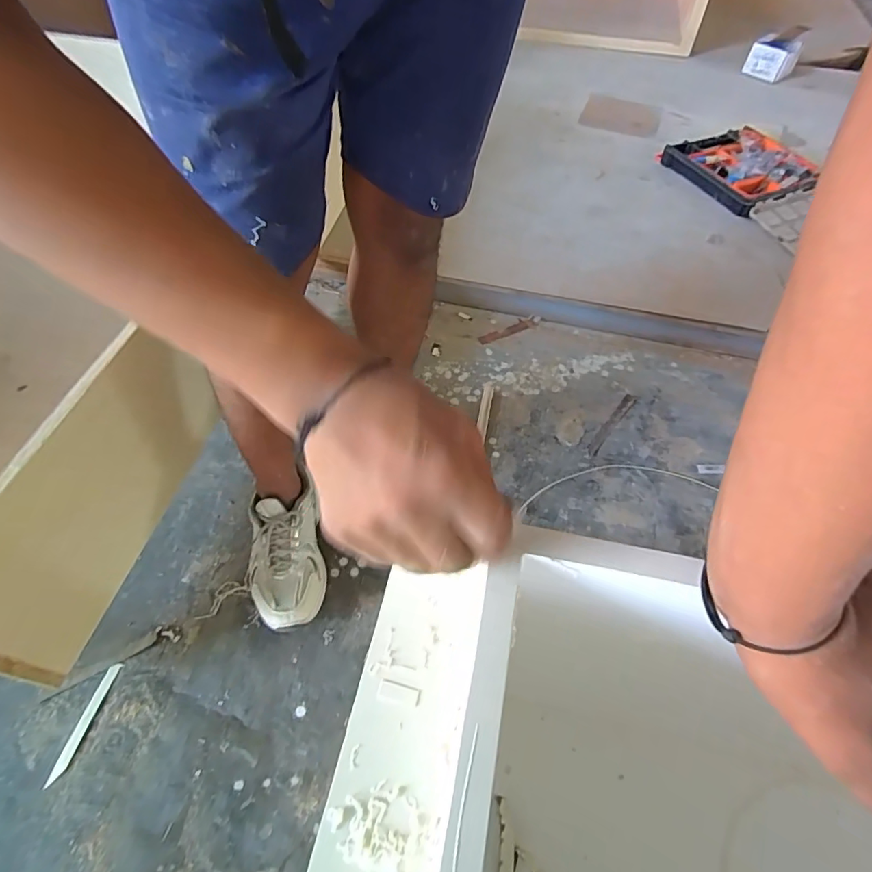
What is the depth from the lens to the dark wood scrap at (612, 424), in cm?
95.2
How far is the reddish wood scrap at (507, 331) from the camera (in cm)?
109.6
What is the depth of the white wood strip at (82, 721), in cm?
65.9
